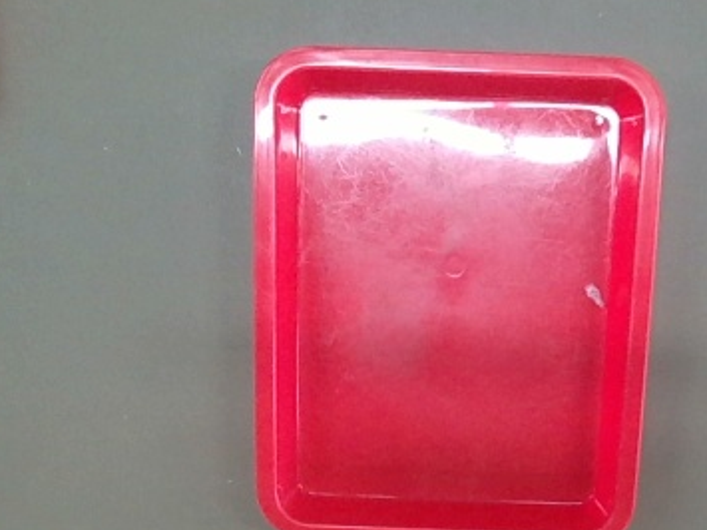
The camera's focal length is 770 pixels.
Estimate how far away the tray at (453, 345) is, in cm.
51.1
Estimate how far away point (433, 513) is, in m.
0.554
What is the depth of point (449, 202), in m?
0.529
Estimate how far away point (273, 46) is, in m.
0.514
